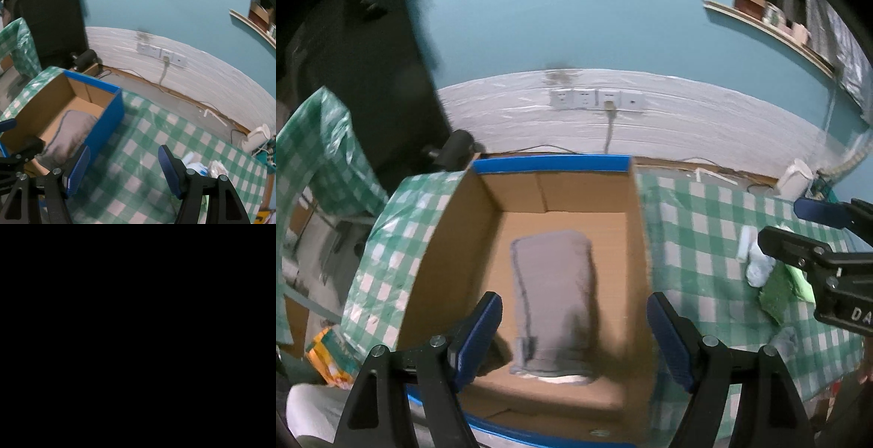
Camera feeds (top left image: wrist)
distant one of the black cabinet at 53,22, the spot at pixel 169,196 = black cabinet at 53,22
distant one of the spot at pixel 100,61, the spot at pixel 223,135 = spot at pixel 100,61
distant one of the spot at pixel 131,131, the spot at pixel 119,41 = spot at pixel 119,41
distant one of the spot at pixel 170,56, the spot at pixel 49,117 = spot at pixel 170,56
